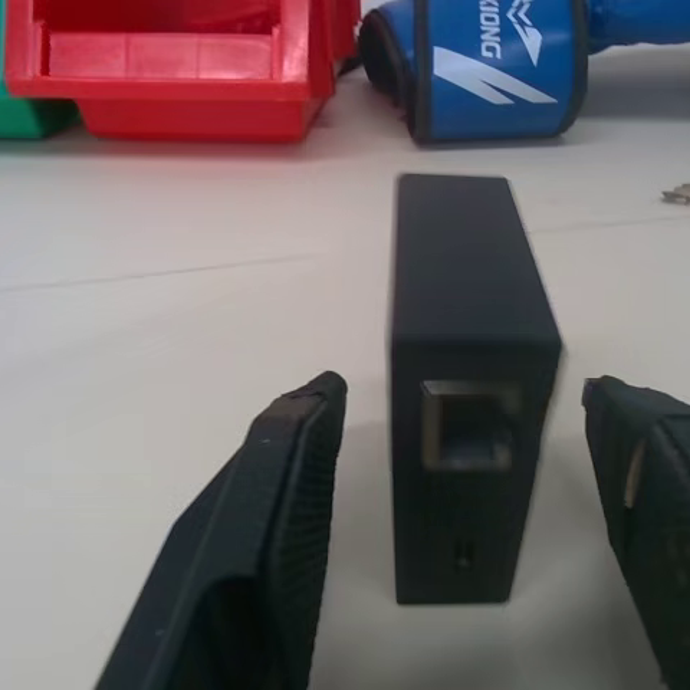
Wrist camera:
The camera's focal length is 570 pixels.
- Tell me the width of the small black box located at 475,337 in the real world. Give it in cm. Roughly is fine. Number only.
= 2
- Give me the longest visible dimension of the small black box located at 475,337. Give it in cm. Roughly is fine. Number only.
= 8
